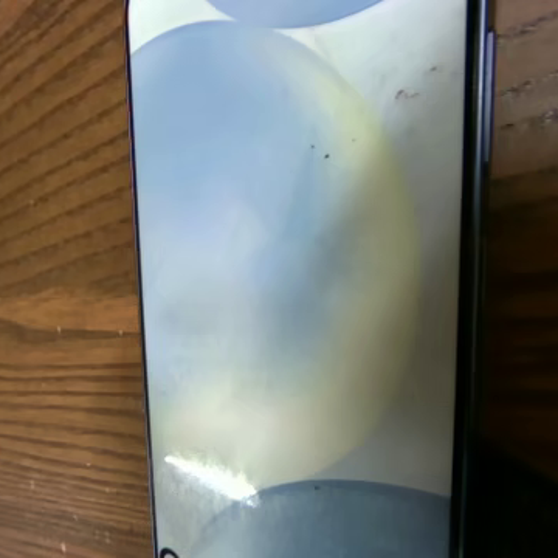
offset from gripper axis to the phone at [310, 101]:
right by 0.02 m and up by 0.06 m
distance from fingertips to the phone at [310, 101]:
0.07 m
